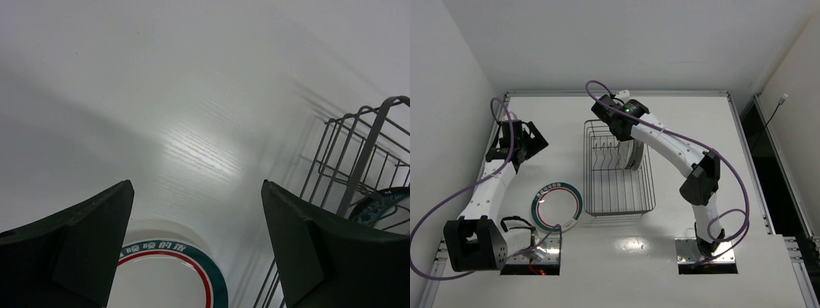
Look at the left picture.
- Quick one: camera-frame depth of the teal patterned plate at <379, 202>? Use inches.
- About 14.8in
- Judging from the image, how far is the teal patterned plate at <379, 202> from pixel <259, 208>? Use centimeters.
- About 19.4cm
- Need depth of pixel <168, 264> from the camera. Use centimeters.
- About 30.3cm
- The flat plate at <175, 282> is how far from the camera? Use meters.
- About 0.310m
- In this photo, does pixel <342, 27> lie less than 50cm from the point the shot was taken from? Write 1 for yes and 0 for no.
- 1
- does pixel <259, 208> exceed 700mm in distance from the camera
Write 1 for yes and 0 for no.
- 0
